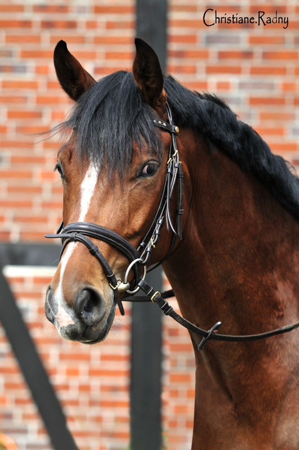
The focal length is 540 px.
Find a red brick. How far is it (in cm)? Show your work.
Location: (114, 9)
Opposite edges: (93, 9), (134, 9)
Size in pixels = 134 - 93 = 41 px
Real size ≈ 22.0 cm
Distance from the camera = focal length × real size / size in pixels = 540 × 22.0 / 41 = 289.8 cm
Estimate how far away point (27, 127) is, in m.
2.922
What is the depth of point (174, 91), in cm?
183.6
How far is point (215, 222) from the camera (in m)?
1.877
